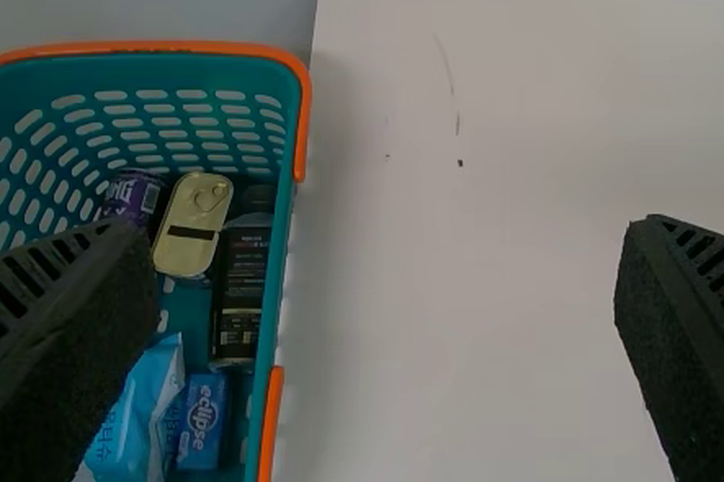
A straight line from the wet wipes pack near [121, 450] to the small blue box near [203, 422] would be 6.2 centimetres long.
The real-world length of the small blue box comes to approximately 7.5 centimetres.
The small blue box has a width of 3.5 centimetres.
